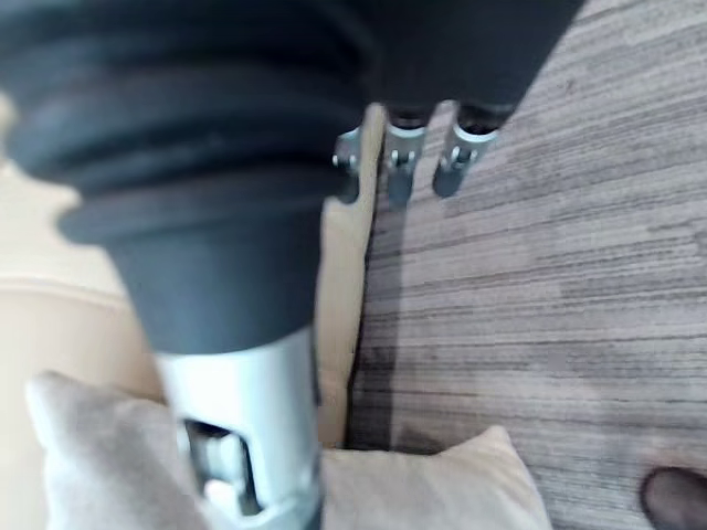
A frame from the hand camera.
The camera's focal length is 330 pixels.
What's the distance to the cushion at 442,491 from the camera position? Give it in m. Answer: 0.244
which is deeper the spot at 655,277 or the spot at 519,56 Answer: spot at 655,277
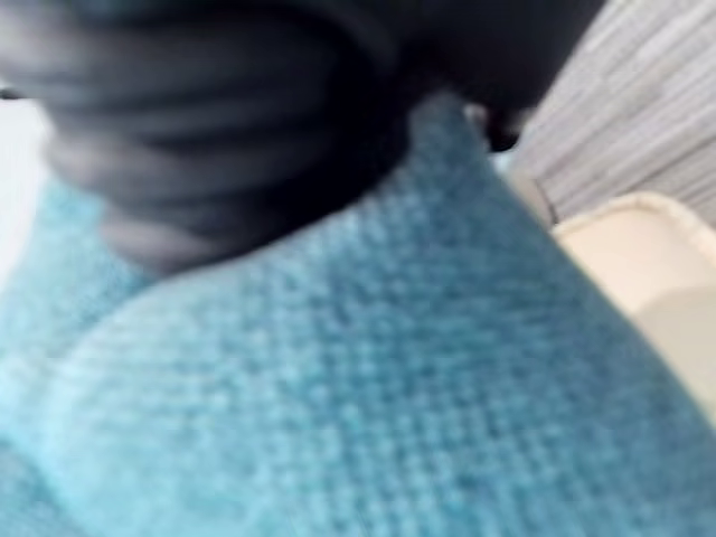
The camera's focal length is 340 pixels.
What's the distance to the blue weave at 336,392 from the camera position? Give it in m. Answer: 0.053
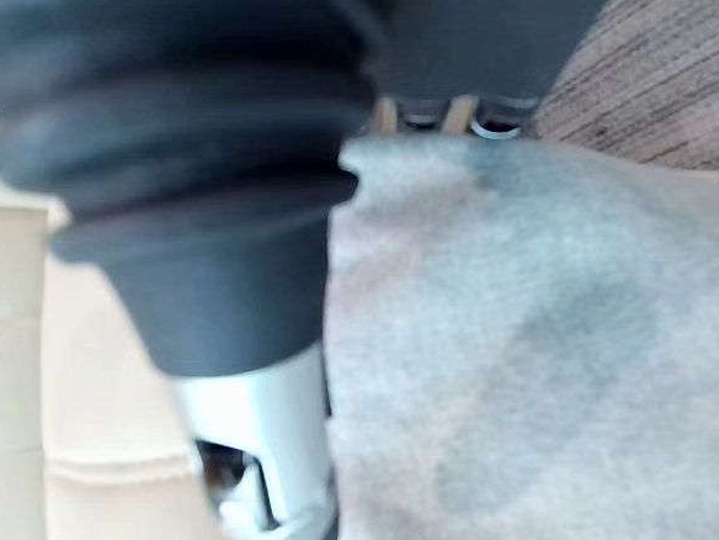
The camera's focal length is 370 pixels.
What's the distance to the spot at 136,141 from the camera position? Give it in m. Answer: 0.061
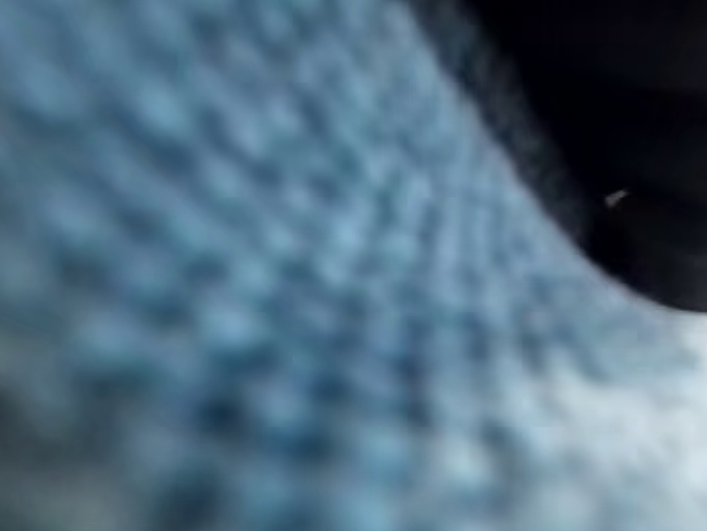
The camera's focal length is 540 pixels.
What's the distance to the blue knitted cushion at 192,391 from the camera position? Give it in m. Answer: 0.038
